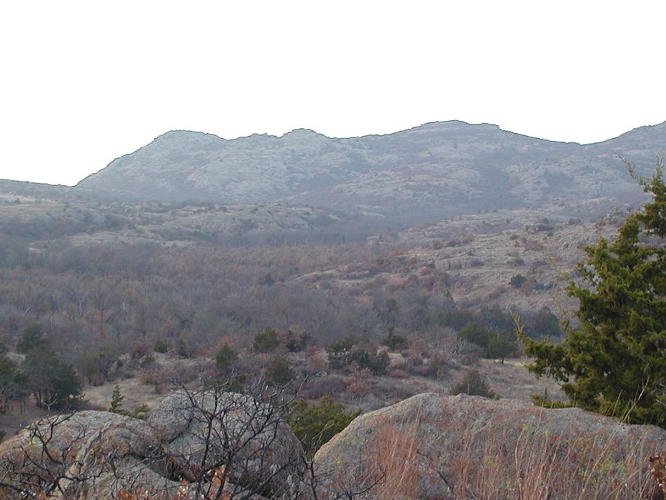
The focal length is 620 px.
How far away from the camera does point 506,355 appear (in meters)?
19.3

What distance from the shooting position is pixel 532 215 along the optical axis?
212 ft

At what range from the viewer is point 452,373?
17144mm

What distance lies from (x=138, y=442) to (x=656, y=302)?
5153 millimetres

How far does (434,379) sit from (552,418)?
1200 cm

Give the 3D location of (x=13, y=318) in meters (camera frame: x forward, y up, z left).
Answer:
(22.17, -2.38, 10.98)

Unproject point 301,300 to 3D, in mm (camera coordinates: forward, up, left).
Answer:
(26405, -2167, 1286)

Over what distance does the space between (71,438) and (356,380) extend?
11559 mm

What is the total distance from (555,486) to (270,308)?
2108 cm

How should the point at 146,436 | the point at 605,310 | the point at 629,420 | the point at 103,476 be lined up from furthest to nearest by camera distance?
the point at 605,310 > the point at 629,420 > the point at 146,436 > the point at 103,476

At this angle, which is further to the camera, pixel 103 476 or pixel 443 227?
pixel 443 227

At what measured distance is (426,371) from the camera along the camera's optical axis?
56.3ft

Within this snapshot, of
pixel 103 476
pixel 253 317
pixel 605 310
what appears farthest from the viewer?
pixel 253 317

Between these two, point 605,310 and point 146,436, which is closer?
point 146,436

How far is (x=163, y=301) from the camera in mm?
25937

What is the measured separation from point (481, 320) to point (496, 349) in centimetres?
397

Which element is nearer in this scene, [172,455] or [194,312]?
[172,455]

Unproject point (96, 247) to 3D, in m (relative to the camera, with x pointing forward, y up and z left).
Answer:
(39.30, 0.17, 14.54)

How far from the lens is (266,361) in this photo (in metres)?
17.1

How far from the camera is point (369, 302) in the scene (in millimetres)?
27624

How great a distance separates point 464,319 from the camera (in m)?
23.4

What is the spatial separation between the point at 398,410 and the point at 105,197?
240ft

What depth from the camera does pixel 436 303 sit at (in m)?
27.0
